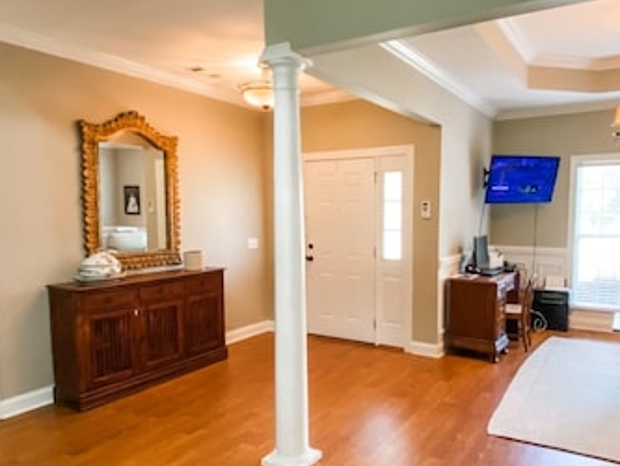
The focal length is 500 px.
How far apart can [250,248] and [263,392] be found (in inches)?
86.1

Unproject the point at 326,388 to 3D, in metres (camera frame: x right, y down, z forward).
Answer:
(0.16, 1.32, 4.13)

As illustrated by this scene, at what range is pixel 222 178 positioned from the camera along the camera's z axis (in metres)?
5.49

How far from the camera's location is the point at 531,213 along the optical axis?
20.1 feet

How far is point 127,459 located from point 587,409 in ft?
10.4

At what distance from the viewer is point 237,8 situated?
125 inches

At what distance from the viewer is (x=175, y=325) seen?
4.49m

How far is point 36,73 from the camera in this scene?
3.94 meters

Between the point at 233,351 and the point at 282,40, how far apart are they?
11.5ft

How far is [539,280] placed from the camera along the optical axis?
608 centimetres

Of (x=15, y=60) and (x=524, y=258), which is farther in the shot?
(x=524, y=258)

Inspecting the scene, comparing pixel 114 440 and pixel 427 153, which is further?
pixel 427 153

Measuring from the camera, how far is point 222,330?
16.3 ft

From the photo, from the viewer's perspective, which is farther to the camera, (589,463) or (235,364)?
(235,364)

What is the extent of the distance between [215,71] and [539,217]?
4.20 m

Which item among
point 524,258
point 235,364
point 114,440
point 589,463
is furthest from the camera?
point 524,258

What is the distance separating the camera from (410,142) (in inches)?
198

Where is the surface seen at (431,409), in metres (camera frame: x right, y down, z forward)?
(0.93, 1.33, 3.61)

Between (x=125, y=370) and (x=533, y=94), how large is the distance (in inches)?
189

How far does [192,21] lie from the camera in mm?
3395

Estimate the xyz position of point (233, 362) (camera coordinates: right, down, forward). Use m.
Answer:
(-0.72, 1.29, 4.90)

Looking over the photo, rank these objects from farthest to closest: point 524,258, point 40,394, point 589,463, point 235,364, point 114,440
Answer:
1. point 524,258
2. point 235,364
3. point 40,394
4. point 114,440
5. point 589,463

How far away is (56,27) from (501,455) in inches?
159
